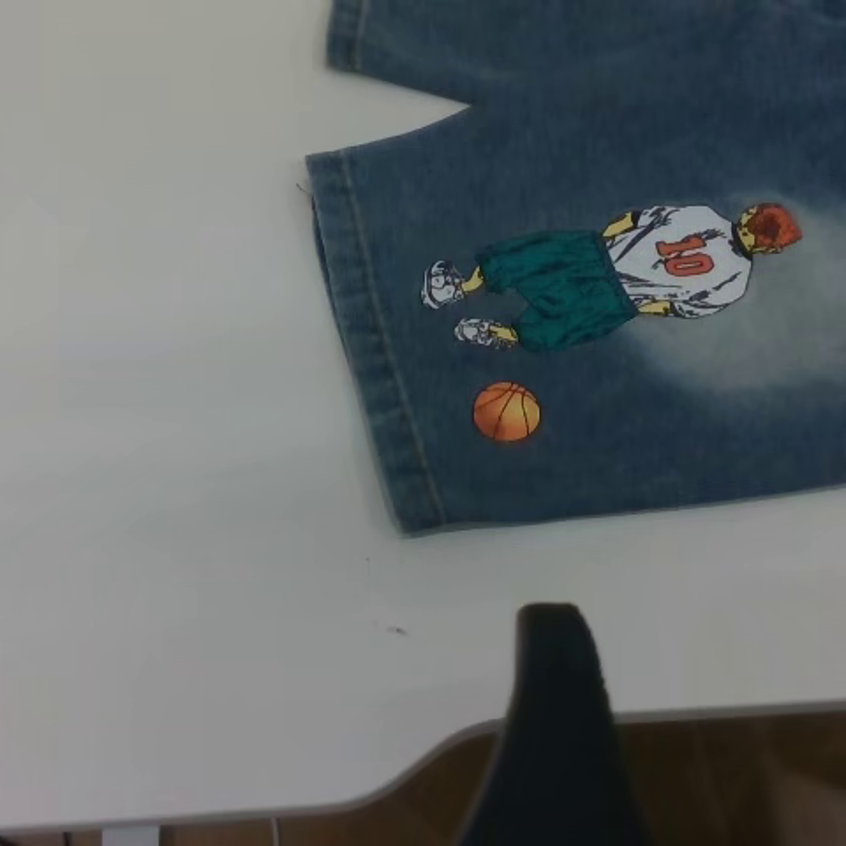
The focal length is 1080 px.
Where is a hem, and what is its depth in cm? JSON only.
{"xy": [339, 230], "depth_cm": 46.9}
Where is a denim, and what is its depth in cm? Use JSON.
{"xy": [755, 150], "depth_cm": 48.6}
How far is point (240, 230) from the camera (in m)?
0.473
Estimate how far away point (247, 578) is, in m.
0.388
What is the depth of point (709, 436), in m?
0.415
